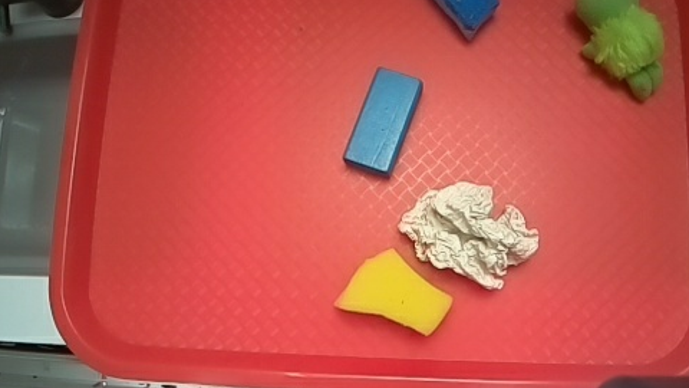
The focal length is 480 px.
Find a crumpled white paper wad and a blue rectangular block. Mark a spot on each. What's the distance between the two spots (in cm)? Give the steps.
Crumpled white paper wad: at (468, 234), depth ≈ 28.7 cm
Blue rectangular block: at (383, 118), depth ≈ 29.8 cm
Gap across the image ≈ 9.0 cm
Depth gap = 29.8 - 28.7 = 1.1 cm
Straight-line distance = √(gap across the image² + depth gap²) = √(9.0² + 1.1²) = 9.1 cm
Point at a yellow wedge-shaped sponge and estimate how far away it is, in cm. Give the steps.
Position in the image: (394, 295)
Edges: (355, 271), (437, 327)
Size in pixels = √((437 - 355)² + (327 - 271)²) = 99 px
Real size ≈ 6.0 cm
Distance from the camera = focal length × real size / size in pixels = 480 × 6.0 / 99 = 29.1 cm
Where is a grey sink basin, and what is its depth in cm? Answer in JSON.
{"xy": [2, 187], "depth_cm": 33.7}
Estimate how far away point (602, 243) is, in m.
0.299
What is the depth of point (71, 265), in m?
0.303
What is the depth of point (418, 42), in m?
0.312
